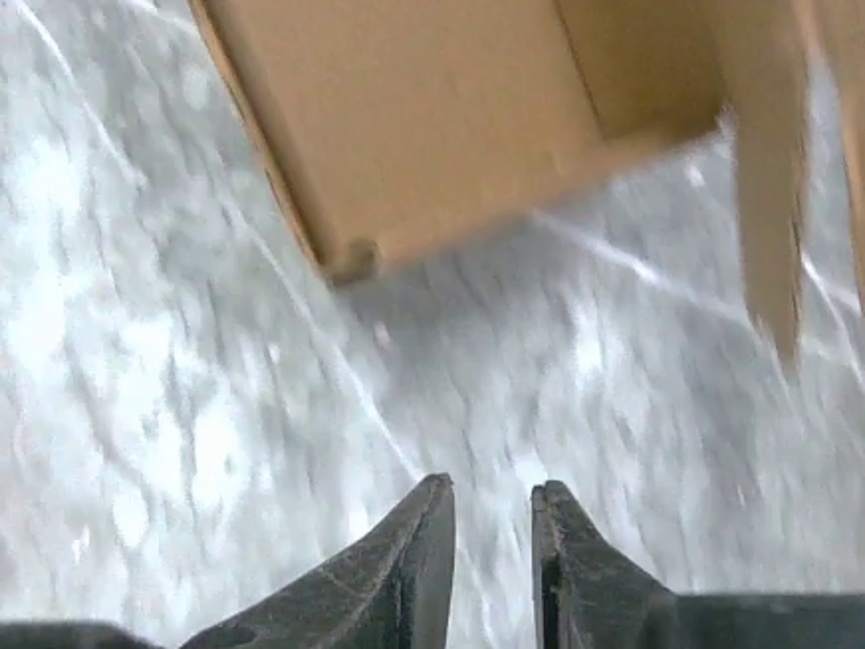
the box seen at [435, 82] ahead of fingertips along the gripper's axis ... 11.4 cm
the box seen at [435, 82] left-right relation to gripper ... Left
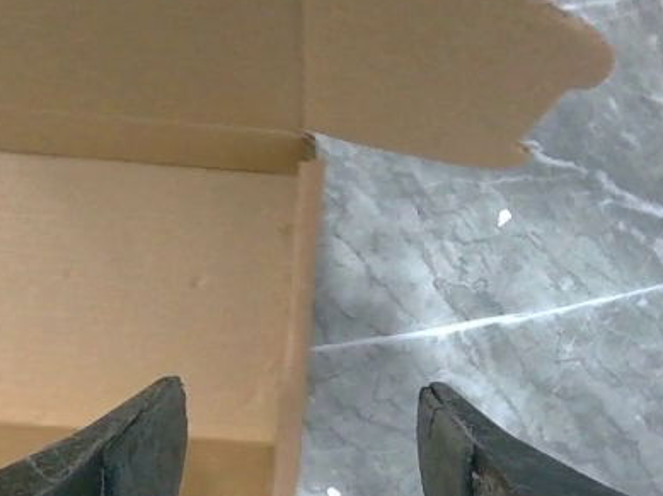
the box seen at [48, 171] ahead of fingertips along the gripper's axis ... 9.2 cm
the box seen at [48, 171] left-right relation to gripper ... Left
